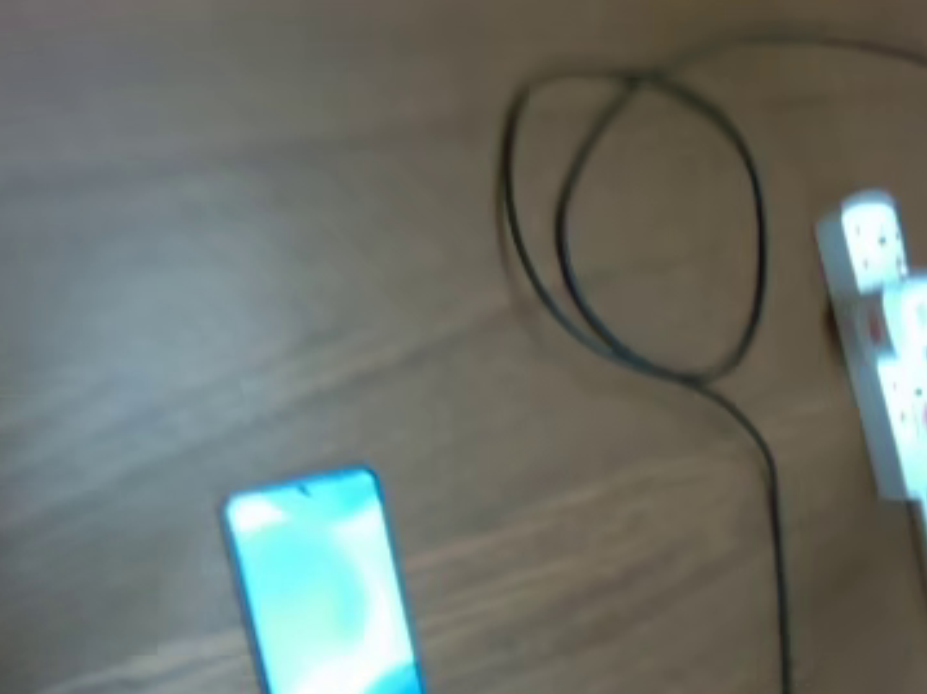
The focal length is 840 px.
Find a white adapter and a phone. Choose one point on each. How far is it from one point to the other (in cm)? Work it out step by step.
White adapter: pixel (892, 303), depth ≈ 53.4 cm
Phone: pixel (308, 527), depth ≈ 39.9 cm
Difference in the image plane ≈ 36.8 cm
Depth difference = 53.4 - 39.9 = 13.5 cm
Straight-line distance = √(difference in the image plane² + depth difference²) = √(36.8² + 13.5²) = 39.2 cm
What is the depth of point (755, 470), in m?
0.545
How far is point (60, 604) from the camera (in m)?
0.356
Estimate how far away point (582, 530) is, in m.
0.481
